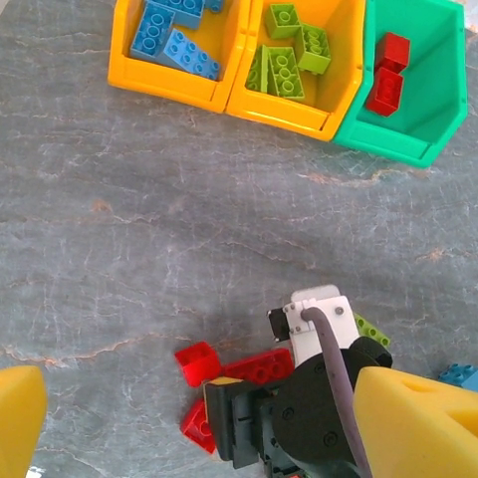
> Camera frame question: should the TCP go up or down to point at the bottom among red bricks at 198,427? Answer in JSON.
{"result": "down"}
> Approach-axis distance from fingertips to the bottom among red bricks at 198,427, please. I need it in cm. Answer in JSON.
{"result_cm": 16.3}
